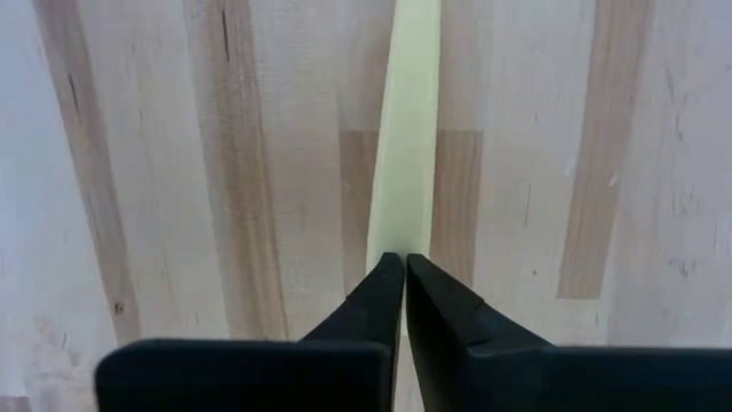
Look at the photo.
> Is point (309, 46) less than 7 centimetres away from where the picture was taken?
no
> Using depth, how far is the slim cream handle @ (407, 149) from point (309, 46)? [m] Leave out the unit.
0.041
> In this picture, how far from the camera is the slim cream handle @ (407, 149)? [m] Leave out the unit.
0.107
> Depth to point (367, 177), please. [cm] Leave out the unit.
11.9
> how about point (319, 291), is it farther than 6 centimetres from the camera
yes
